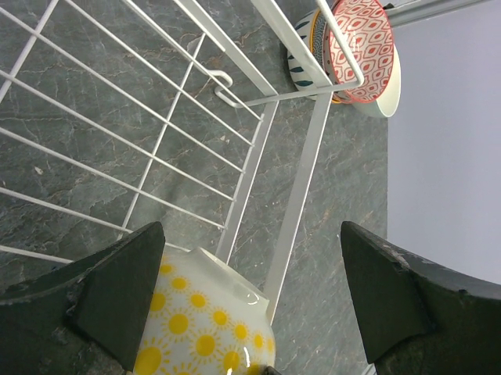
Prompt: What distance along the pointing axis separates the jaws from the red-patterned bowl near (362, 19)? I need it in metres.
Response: 0.304

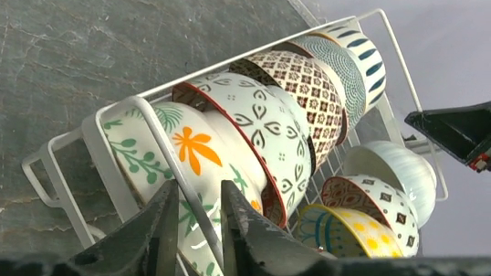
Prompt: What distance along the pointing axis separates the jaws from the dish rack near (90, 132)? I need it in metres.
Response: 0.024

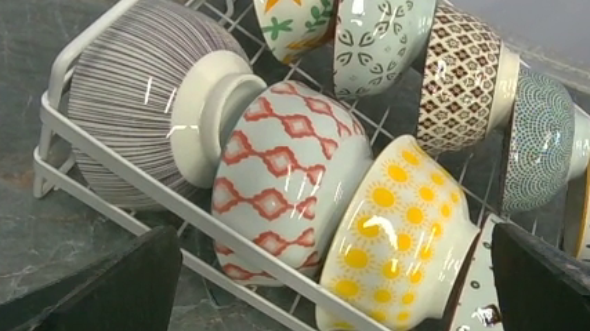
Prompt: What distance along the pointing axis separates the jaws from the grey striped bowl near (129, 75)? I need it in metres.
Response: 0.100

